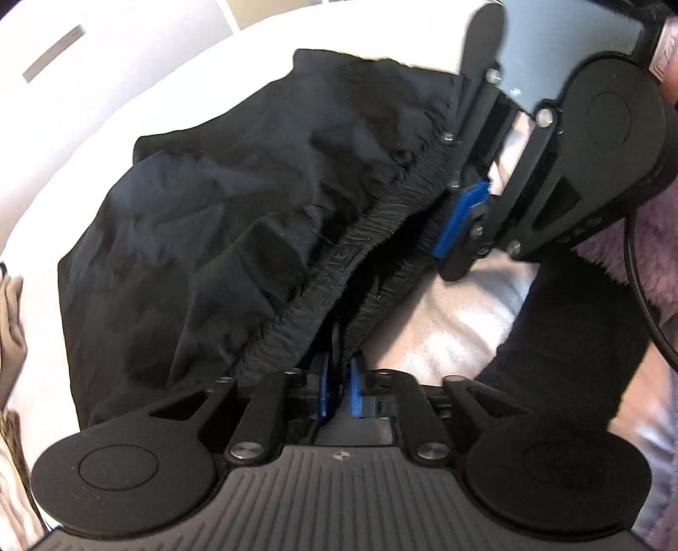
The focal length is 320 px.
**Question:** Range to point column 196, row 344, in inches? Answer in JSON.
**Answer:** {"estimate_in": 6}

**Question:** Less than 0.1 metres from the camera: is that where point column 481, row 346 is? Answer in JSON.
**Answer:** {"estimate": false}

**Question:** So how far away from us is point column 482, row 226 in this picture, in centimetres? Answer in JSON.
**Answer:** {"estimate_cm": 13}

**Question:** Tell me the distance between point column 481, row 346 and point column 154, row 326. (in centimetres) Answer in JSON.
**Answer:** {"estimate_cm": 20}

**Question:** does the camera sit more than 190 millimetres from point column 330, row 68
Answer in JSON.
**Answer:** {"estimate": true}

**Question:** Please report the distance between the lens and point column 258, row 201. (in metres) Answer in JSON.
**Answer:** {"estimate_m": 0.23}

